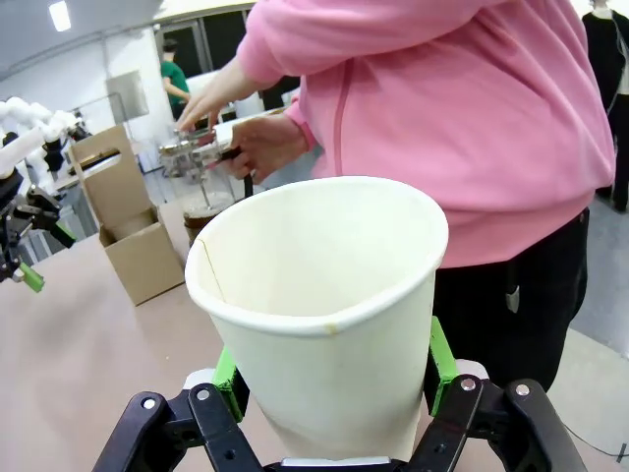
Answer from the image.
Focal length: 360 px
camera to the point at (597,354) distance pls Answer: approximately 108.3 cm
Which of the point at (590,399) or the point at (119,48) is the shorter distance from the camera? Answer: the point at (590,399)
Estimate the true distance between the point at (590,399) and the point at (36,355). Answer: approximately 154.8 cm
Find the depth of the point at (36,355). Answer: approximately 35.8 cm
